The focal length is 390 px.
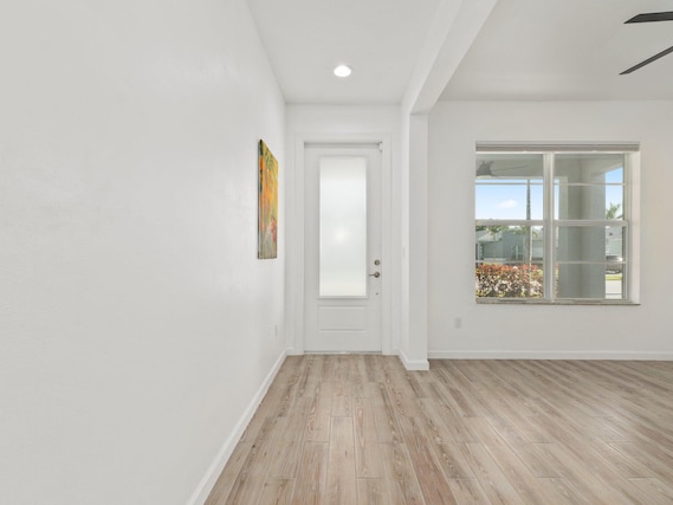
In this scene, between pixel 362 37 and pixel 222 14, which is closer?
pixel 222 14

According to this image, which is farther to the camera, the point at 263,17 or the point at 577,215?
the point at 577,215

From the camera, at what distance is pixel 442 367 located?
3821 mm

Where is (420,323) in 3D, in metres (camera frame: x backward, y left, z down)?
(-3.71, -0.80, 0.67)

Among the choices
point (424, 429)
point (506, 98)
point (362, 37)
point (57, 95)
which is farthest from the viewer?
point (506, 98)

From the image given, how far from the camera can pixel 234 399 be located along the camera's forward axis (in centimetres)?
224

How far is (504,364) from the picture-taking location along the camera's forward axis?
3.92 m

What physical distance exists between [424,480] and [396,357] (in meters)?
2.25

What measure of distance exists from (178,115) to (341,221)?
292 cm

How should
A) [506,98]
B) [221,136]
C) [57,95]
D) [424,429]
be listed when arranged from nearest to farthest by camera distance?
[57,95] → [221,136] → [424,429] → [506,98]

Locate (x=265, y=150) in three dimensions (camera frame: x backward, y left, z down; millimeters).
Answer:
(-3016, 541, -777)

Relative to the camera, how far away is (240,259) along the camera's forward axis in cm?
237

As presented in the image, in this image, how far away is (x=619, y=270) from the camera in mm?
4200

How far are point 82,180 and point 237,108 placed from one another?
1.49 metres

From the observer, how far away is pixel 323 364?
387 centimetres

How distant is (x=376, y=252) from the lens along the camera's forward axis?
4304 millimetres

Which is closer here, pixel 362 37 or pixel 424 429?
pixel 424 429

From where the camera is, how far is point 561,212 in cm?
422

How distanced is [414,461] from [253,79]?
257 centimetres

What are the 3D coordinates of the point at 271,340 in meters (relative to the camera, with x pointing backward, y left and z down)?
(-3.38, 0.56, 0.75)

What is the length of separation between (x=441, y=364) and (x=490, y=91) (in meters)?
2.76

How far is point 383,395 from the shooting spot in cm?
302

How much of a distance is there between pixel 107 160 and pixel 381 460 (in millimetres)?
1888
